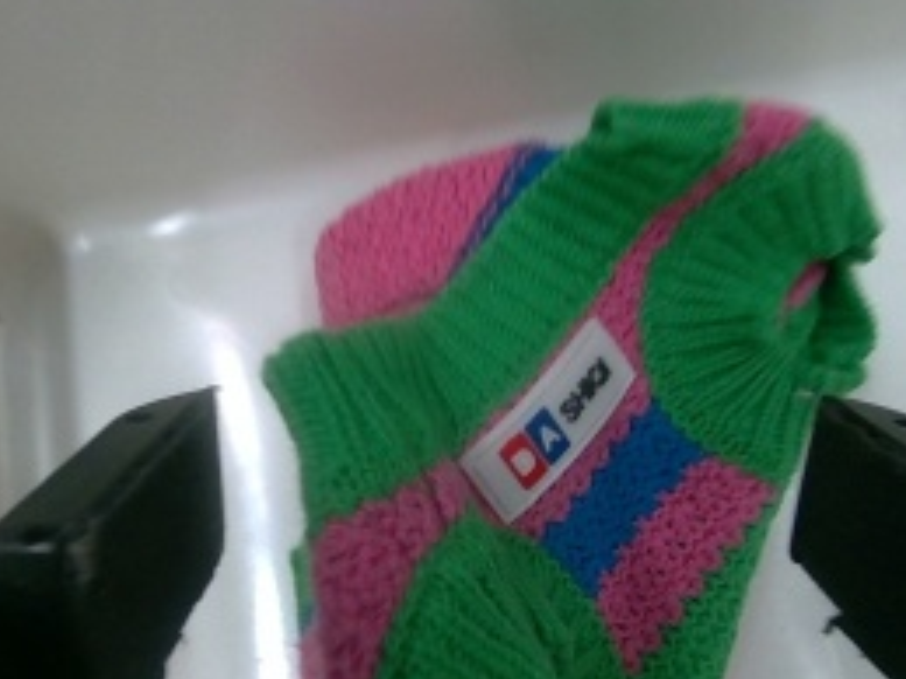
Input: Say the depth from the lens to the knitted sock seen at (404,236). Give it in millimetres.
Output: 147
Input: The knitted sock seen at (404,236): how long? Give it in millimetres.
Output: 52
